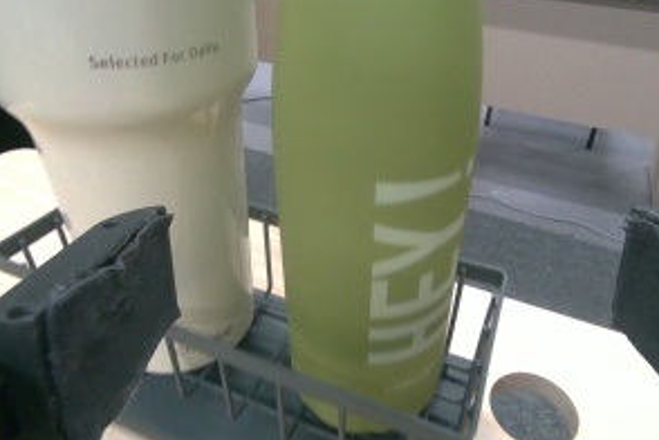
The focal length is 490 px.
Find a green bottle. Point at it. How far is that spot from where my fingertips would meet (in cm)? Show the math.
Where the fingertips would meet: at (385, 219), depth ≈ 11.2 cm
Green bottle: at (377, 169), depth ≈ 14.0 cm
Forward = object depth - fingertip depth = 14.0 - 11.2 = 2.8 cm
Right of the fingertips ≈ 0.0 cm
Down from the fingertips ≈ -1.3 cm
Straight-line distance = √(forward² + right² + down²) = √(2.8² + 0.0² + (-1.3)²) = 3.1 cm
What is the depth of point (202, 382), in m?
0.25
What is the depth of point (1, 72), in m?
0.15
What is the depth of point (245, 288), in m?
0.25
